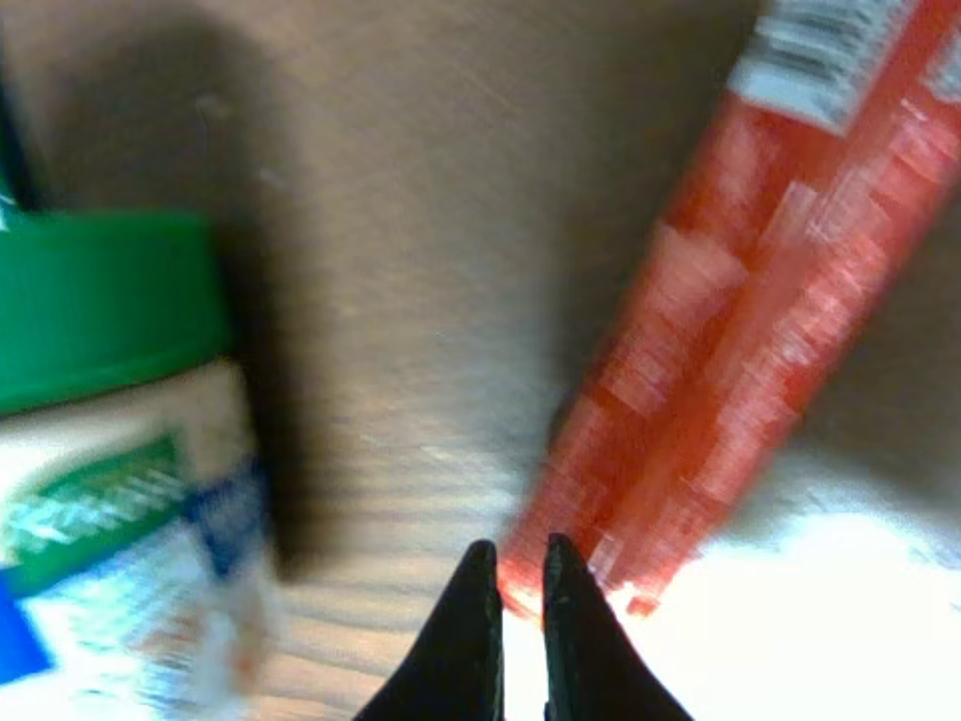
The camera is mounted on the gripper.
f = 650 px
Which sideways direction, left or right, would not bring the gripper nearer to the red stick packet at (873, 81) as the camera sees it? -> left
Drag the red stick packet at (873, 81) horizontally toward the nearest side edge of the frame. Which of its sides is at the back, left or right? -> left
